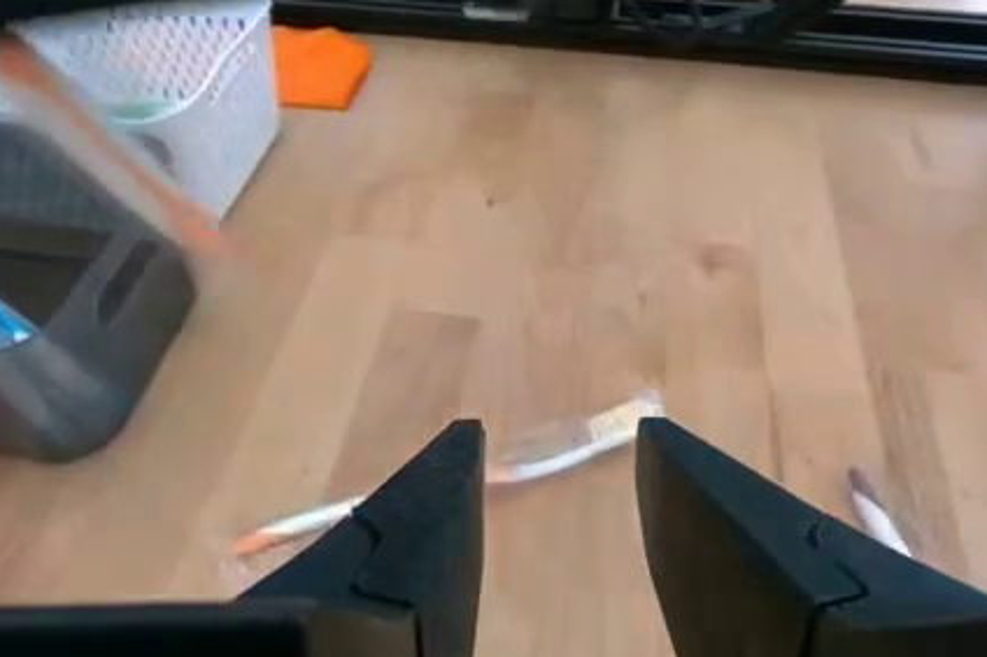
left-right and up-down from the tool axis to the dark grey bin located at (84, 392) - Left 17 cm, then down 8 cm.
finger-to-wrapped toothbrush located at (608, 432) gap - 23 cm.
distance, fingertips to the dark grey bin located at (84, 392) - 26 cm.
